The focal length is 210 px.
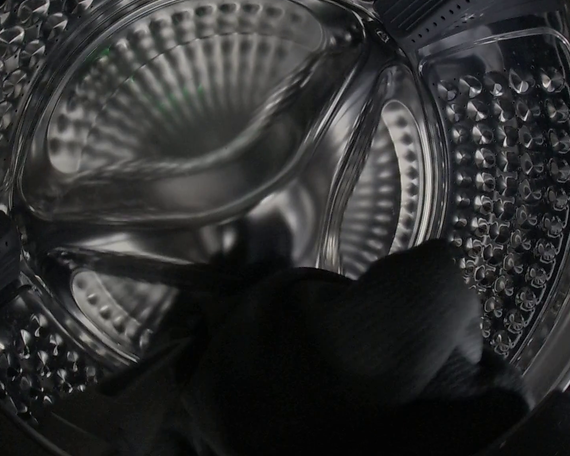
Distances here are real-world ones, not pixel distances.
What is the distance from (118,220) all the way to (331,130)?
0.624ft

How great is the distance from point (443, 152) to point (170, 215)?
320mm

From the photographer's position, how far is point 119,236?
0.140m

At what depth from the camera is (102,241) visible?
13.9cm

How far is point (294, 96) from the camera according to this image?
0.482 feet

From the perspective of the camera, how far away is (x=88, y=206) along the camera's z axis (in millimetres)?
128

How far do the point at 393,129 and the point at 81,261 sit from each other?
370 millimetres

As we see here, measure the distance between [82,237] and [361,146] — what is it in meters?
0.264

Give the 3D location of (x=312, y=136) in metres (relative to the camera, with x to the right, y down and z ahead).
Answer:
(0.022, -0.071, 0.153)

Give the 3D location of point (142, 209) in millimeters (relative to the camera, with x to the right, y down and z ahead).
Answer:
(-111, -15, 140)

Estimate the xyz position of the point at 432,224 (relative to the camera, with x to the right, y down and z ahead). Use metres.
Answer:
(0.213, -0.006, 0.265)

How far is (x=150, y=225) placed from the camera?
14.2 cm

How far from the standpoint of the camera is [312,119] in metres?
0.151

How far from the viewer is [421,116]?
219 mm

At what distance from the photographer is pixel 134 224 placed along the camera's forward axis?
0.141 m

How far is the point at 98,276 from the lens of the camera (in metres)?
0.151

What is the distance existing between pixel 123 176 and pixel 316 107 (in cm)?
16.3

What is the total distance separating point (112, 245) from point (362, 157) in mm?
237
